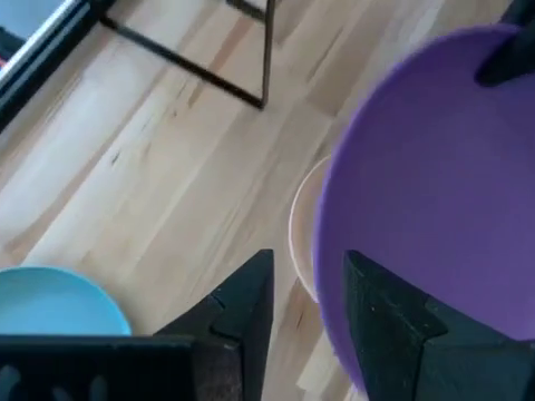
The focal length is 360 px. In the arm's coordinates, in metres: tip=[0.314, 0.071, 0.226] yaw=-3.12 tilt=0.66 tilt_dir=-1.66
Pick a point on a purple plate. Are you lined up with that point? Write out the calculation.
Purple plate: at (476, 195)
Where the gripper would land if it went straight down: (270, 300)
Error right in the image ≈ 0.102 m
Error up in the image ≈ 0.048 m
Image right, in the arm's axes = (cos(yaw), sin(yaw)) = (cos(-3.12), sin(-3.12)) = (-1.000, -0.022)
Image up, in the arm's axes = (-sin(yaw), cos(yaw)) = (0.022, -1.000)
Move = error right × image right + error up × image up = 0.102 × (-1.000, -0.022) + 0.048 × (0.022, -1.000) = (-0.101, -0.050) m
Goal = tip + move = (0.314, 0.071) + (-0.101, -0.050) = (0.213, 0.021) m
Distance to move = √((-0.101)² + (-0.050)²) = 0.113 m
Lined up (within 0.02 m)? 0.113 ≥ 0.02, so no
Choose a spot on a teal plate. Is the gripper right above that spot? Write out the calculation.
Teal plate: at (38, 301)
Where the gripper would land if it went straight down: (270, 300)
Error right in the image ≈ -0.204 m
Error up in the image ≈ -0.001 m
Image right, in the arm's axes = (cos(yaw), sin(yaw)) = (cos(-3.12), sin(-3.12)) = (-1.000, -0.022)
Image up, in the arm's axes = (-sin(yaw), cos(yaw)) = (0.022, -1.000)
Move = error right × image right + error up × image up = -0.204 × (-1.000, -0.022) + (-0.001) × (0.022, -1.000) = (0.204, 0.005) m
Goal = tip + move = (0.314, 0.071) + (0.204, 0.005) = (0.518, 0.076) m
Distance to move = √(0.204² + 0.005²) = 0.204 m
Lined up (within 0.02 m)? 0.204 ≥ 0.02, so no
